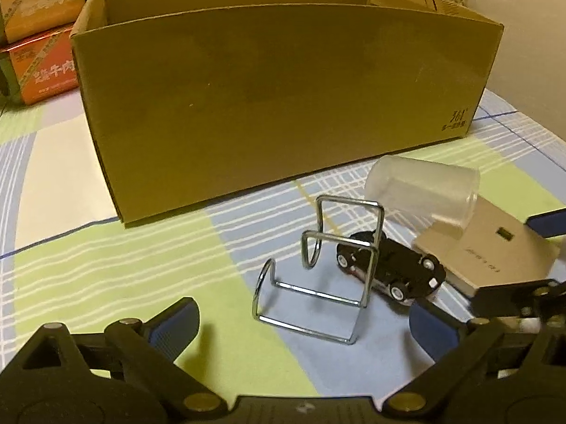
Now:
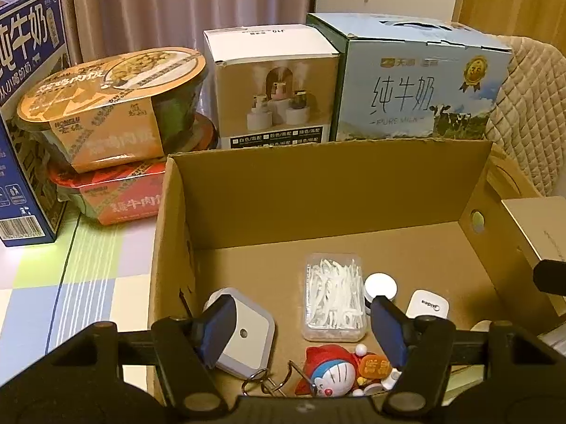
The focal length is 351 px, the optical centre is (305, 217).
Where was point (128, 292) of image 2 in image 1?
[50, 139]
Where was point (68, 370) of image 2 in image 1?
on the gripper
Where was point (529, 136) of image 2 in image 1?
hidden
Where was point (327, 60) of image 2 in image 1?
out of view
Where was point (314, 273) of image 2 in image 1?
hidden
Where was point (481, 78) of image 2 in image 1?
out of view
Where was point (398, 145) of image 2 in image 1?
out of view
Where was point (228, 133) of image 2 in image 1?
out of view
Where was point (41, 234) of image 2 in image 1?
out of view
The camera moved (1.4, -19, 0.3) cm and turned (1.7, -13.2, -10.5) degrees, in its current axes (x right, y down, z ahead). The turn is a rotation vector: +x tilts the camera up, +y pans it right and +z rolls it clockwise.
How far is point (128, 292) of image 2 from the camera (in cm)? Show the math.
Same point in image 1: (50, 139)
Lens distortion: too large to triangulate
Depth by eye ≈ 32.4 cm
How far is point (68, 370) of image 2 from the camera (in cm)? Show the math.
Same point in image 1: it moves with the camera, so can't triangulate
Depth by eye ≈ 5.9 cm
